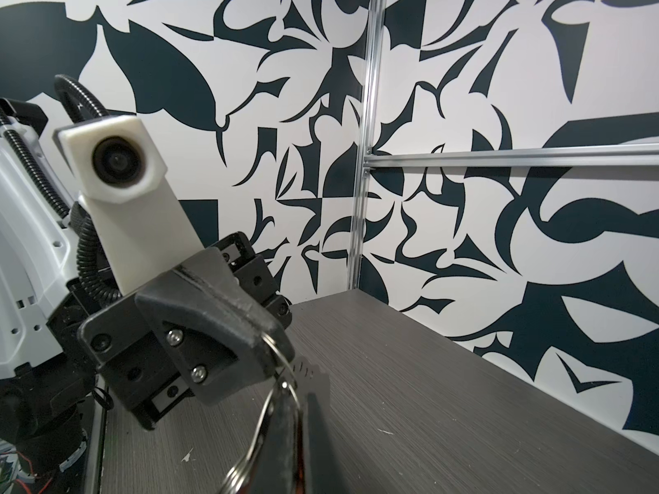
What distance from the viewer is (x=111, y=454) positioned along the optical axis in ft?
1.136

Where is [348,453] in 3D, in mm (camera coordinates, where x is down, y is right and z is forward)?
(273, 25, 393)

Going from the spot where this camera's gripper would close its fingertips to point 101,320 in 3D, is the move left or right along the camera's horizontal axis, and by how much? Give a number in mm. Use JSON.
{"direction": "left", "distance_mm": 90}

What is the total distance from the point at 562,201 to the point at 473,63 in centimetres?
32.4

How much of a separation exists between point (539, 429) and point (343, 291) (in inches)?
21.61

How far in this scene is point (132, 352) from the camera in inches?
4.62

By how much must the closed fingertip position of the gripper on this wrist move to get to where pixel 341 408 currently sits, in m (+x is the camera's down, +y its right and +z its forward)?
(0.202, 0.027, 0.373)

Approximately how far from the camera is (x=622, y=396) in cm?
50.0

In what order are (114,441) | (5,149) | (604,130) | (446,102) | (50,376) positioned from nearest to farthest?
(5,149)
(50,376)
(114,441)
(604,130)
(446,102)

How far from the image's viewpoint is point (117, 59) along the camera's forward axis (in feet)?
1.589

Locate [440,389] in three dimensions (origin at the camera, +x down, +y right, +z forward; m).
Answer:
(0.246, 0.203, 0.534)

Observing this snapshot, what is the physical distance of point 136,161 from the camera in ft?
0.376

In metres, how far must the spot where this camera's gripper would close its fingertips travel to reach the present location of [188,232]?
0.103

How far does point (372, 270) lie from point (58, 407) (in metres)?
0.800

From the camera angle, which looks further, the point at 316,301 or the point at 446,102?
the point at 316,301

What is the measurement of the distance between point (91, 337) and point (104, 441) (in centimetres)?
40.4

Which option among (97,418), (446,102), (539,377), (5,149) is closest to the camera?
(5,149)

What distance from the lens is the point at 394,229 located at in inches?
33.52

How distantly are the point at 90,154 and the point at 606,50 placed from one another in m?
0.697

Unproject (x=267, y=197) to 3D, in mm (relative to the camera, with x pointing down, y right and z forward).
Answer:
(-125, -173, 742)

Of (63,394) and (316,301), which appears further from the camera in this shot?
(316,301)

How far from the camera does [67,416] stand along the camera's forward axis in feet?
0.994

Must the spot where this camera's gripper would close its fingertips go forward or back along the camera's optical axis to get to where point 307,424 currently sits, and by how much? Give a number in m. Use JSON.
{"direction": "back", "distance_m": 0.017}

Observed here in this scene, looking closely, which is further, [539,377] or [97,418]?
[539,377]

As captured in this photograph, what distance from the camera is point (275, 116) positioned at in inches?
27.33

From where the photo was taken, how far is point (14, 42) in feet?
1.320

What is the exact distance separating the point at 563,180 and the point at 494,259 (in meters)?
0.178
